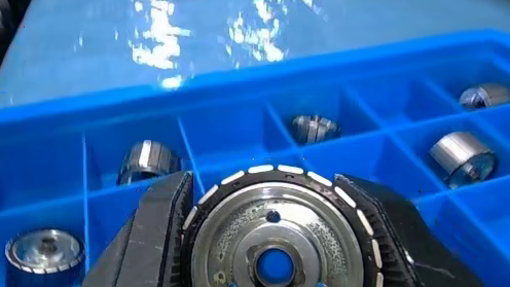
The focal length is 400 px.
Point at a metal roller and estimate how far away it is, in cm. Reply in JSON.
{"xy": [466, 163], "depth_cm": 20.8}
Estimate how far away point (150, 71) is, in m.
0.356
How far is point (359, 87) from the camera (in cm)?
24.9
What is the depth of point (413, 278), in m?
0.063
